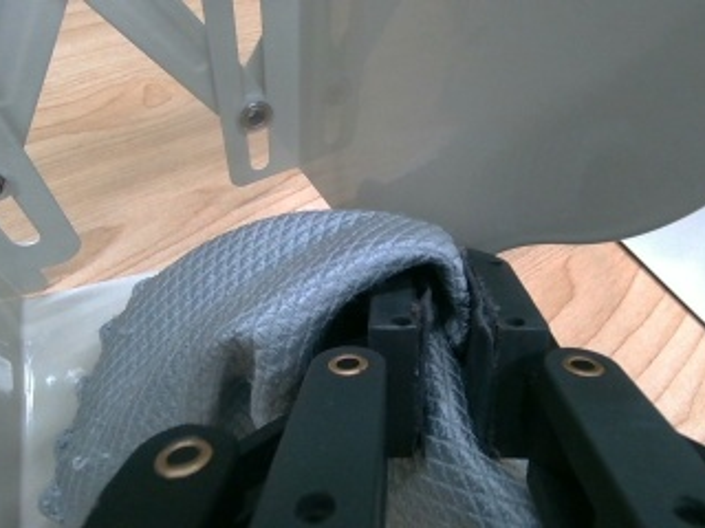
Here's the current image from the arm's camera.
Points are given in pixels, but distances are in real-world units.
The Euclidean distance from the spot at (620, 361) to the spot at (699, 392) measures 1.2 in.
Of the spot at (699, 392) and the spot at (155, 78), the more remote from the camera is the spot at (155, 78).
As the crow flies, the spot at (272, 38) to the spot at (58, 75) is 5.5 in.
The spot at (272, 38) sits 4.3 in from the camera.
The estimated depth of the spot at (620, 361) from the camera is 6.2 in.
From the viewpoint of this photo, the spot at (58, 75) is 8.0 in away.
